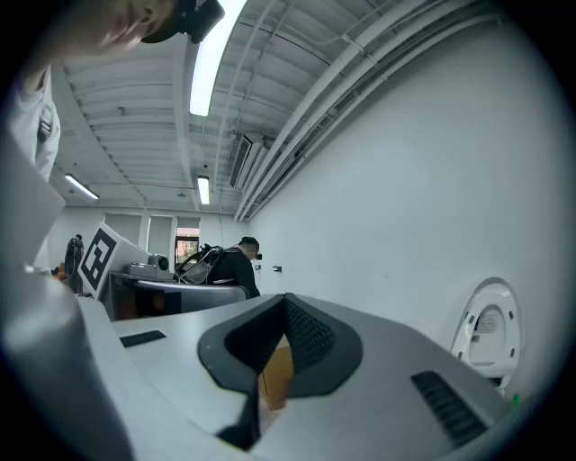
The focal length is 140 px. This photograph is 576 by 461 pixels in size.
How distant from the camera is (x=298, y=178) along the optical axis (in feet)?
6.30

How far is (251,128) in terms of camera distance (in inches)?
60.36

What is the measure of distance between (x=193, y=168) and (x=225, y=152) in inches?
29.71

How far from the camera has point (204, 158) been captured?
1.92 m

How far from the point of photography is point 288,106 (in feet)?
4.18

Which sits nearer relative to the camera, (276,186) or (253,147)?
(253,147)

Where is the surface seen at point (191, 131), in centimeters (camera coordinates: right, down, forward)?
(-130.0, -127.9, 138.0)

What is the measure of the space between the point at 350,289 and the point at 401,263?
1.669 ft

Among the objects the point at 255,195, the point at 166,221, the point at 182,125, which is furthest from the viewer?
the point at 166,221

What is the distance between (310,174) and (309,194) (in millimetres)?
260

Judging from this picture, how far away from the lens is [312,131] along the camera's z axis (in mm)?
1487

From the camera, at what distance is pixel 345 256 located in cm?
117.2

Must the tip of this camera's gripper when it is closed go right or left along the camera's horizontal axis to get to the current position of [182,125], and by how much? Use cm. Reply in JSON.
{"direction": "left", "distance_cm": 119.5}

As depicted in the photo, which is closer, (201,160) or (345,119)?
(345,119)

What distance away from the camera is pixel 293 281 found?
1886mm

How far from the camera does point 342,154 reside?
1221mm

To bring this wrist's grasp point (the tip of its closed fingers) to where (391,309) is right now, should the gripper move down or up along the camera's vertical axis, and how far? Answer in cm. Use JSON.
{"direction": "down", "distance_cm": 53.3}

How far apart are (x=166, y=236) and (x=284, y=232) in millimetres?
3586

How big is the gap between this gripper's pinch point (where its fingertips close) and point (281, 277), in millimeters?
2279

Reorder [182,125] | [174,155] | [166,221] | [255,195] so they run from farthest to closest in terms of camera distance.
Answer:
[166,221] → [255,195] → [174,155] → [182,125]

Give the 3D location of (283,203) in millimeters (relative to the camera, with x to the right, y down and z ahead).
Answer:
(-69, -406, 2281)

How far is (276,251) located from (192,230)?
9.608ft

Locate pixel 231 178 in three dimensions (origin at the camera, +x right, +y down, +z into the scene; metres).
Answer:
(-1.027, -0.882, 2.313)

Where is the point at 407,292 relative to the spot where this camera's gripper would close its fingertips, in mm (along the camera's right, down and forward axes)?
(792, 377, 569)

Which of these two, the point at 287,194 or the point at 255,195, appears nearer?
the point at 287,194

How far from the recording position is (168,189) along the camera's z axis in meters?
2.53

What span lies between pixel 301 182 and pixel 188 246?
3675 mm
